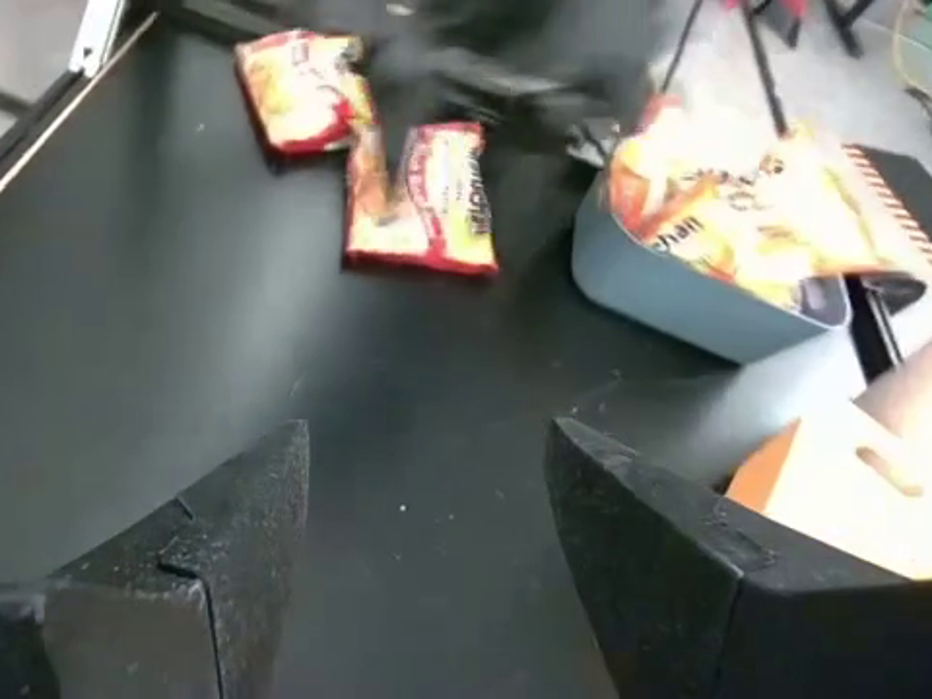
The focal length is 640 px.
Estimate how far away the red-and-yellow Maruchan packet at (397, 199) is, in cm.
48.0
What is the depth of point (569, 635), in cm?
35.4
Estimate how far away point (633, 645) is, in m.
0.079
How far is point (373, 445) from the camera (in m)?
0.383
